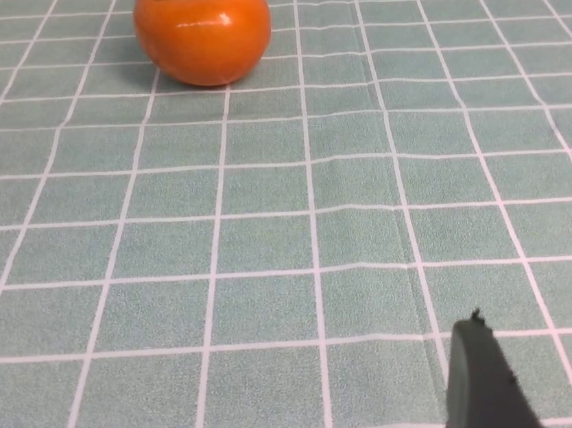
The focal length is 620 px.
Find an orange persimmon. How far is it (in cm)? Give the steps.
Position in the image: (200, 25)
Edges: (133, 21), (270, 21)
Apparent size = 270 - 133 = 137 px
Actual size ~ 8.4 cm
Depth = focal length * actual size / apparent size = 620 * 8.4 / 137 = 38.0 cm
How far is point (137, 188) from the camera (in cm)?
34.9
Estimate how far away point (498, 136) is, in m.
0.369
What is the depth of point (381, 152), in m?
0.363
